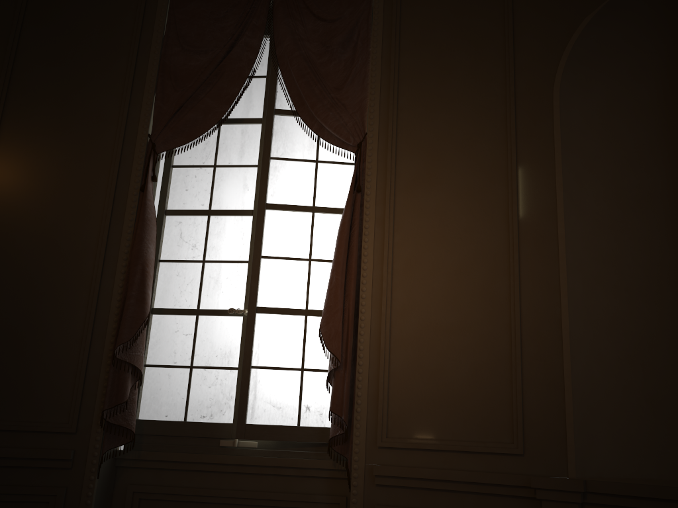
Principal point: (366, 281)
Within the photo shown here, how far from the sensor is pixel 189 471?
3206 mm

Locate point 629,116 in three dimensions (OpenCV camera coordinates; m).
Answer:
(1.35, -0.85, 3.02)

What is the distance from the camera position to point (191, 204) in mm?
3623

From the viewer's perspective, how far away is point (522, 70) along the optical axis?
3.02m

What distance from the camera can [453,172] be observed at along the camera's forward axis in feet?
10.1

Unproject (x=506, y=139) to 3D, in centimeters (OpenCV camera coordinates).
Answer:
(71, -71, 297)

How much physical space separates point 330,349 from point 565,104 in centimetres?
169

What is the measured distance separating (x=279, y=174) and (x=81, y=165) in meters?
1.12

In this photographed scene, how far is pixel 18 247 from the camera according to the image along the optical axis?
10.5 ft

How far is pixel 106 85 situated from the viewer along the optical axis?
138 inches

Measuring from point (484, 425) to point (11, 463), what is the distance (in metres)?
2.33

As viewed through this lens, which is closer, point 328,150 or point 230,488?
point 230,488

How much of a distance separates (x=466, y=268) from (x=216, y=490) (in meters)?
1.77

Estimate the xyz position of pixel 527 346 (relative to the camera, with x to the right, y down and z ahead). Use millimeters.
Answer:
(732, 296, 2665)

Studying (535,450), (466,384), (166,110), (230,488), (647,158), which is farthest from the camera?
(166,110)

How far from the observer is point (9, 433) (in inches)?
117

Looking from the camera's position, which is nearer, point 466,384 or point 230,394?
point 466,384

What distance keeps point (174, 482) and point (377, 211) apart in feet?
6.05

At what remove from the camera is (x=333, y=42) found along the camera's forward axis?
347 centimetres

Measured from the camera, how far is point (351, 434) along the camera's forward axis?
2.92 metres

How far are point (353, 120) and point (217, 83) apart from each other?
875 mm

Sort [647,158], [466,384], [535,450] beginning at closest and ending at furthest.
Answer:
[535,450], [466,384], [647,158]

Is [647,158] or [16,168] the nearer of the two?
[647,158]
